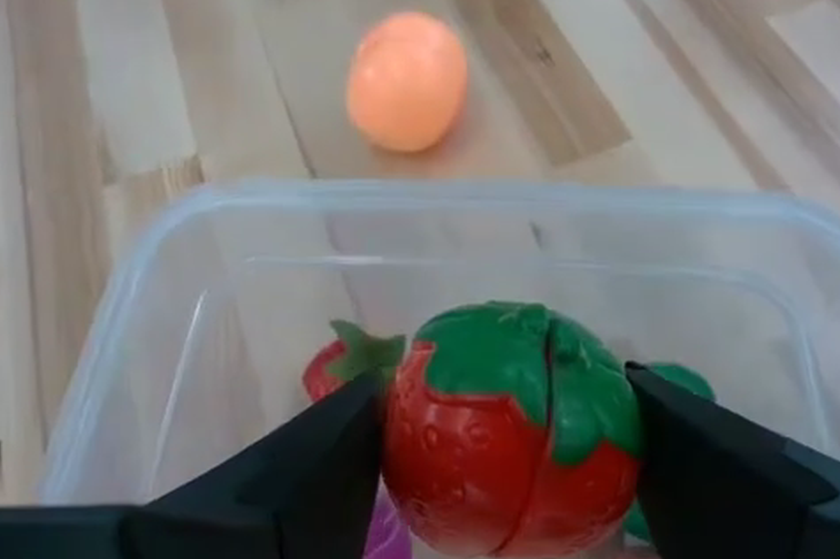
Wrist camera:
### Which horizontal direction does the tupperware take toward the strawberry at (504, 425) in this image, right or left?
right

### Looking at the strawberry at (504, 425), would the tupperware have to come closer to the camera or go farther from it to end up there?
closer

### is the strawberry at (504, 425) less than 0.027 m across
no

